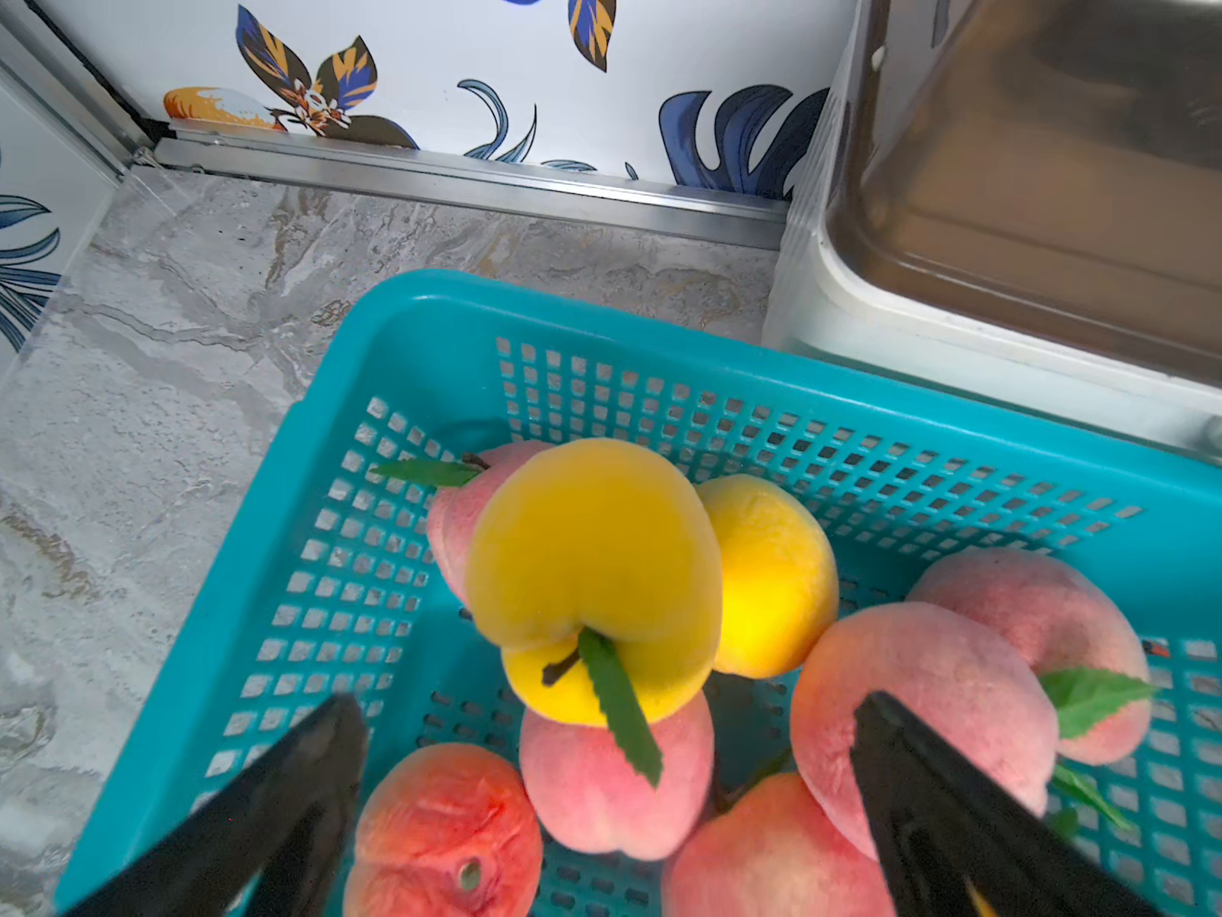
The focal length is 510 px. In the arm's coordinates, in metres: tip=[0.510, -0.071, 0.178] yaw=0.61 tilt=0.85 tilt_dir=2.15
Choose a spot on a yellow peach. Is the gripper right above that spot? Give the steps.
Yellow peach: at (593, 579)
Spot straight below the gripper: (607, 708)
Error right in the picture ≈ -0.004 m
Error up in the picture ≈ 0.028 m
Picture right, in the arm's axes = (cos(yaw), sin(yaw)) = (cos(0.61), sin(0.61)) = (0.820, 0.573)
Picture up, in the arm's axes = (-sin(yaw), cos(yaw)) = (-0.573, 0.820)
Move = error right × picture right + error up × picture up = -0.004 × (0.820, 0.573) + 0.028 × (-0.573, 0.820) = (-0.019, 0.021) m
Target = tip + move = (0.510, -0.071) + (-0.019, 0.021) = (0.491, -0.050) m
Distance to move = √((-0.019)² + 0.021²) = 0.028 m
Lined up (within 0.02 m)? 0.028 ≥ 0.02, so no
